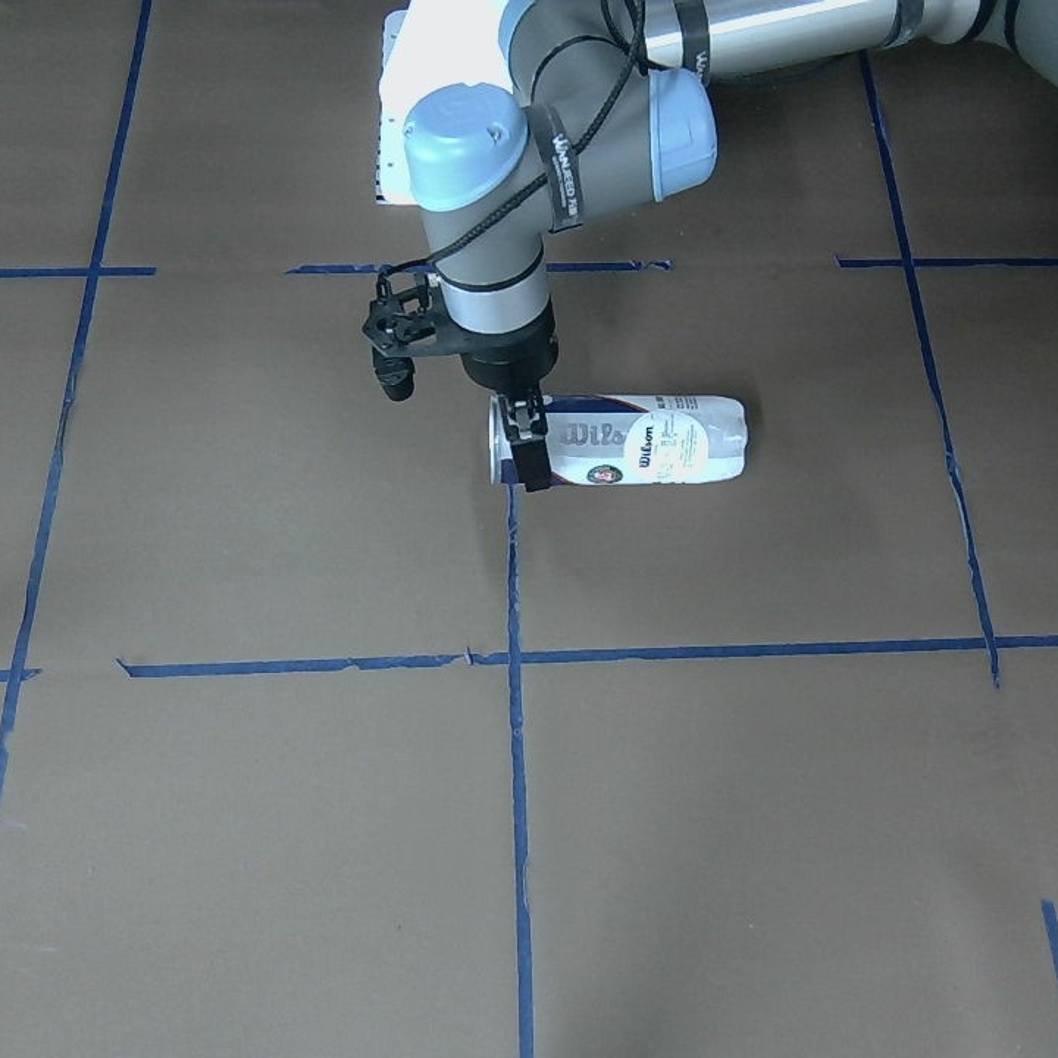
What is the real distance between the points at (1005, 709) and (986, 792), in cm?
7.4
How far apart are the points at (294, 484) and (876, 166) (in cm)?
68.2
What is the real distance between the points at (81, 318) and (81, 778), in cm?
43.5
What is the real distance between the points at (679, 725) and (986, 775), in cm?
24.9
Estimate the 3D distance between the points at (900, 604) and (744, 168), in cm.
49.5
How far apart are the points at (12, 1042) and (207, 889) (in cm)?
15.6
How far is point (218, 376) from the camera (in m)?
0.928
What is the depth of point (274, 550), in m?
0.863
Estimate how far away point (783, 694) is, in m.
0.832
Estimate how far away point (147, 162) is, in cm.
102.0
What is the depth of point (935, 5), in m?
0.764
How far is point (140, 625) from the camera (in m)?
0.832
